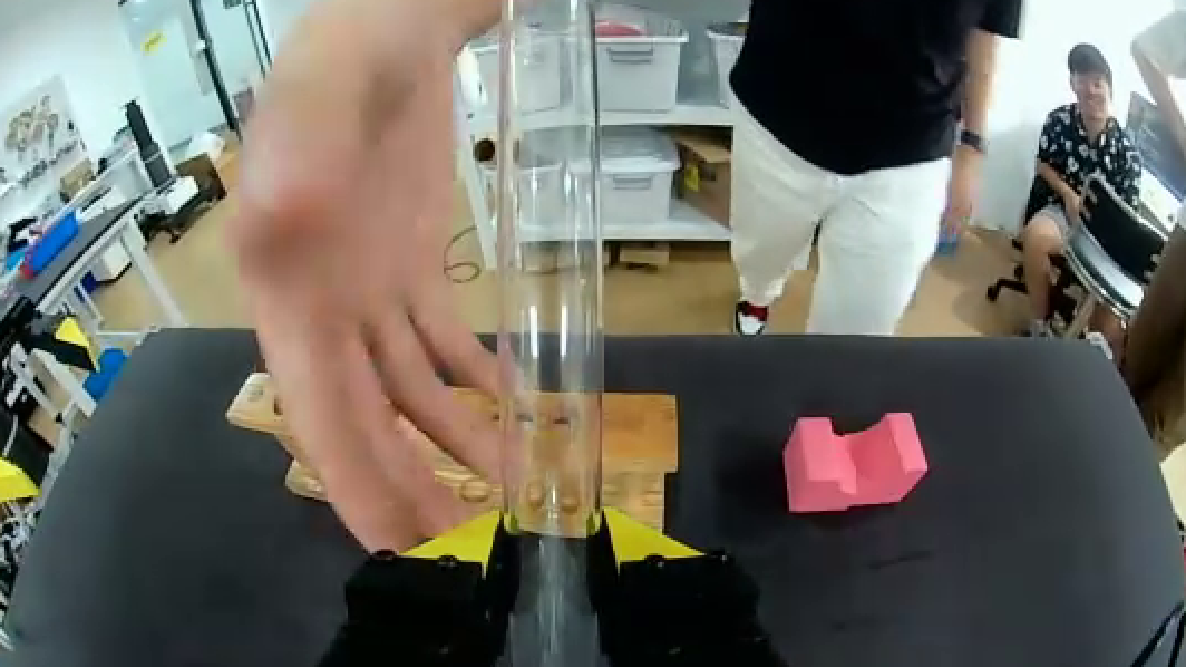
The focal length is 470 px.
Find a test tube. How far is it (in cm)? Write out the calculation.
Location: (547, 148)
Endpoints: (504, 381), (603, 381)
Size in the image = 603 − 504 = 99 px
Real size ≈ 2.0 cm
Distance from the camera = focal length × real size ÷ size in the image = 470 × 2.0 ÷ 99 = 9.5 cm
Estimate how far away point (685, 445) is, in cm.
27.9
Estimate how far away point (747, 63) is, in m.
0.525
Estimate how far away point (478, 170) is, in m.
1.409
